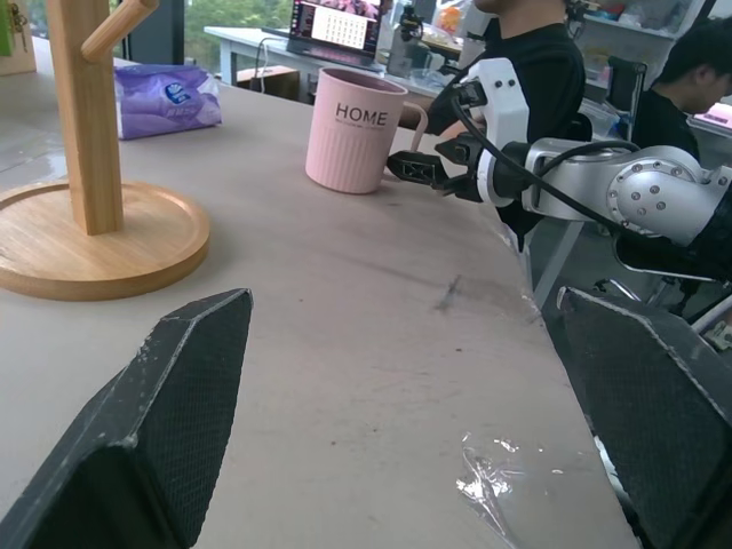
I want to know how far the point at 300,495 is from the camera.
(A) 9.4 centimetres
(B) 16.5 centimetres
B
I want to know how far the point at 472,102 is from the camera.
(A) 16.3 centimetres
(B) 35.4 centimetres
B
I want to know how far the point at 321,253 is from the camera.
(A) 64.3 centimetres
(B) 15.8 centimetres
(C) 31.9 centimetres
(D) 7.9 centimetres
C
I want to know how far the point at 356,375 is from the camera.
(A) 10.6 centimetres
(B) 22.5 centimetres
B
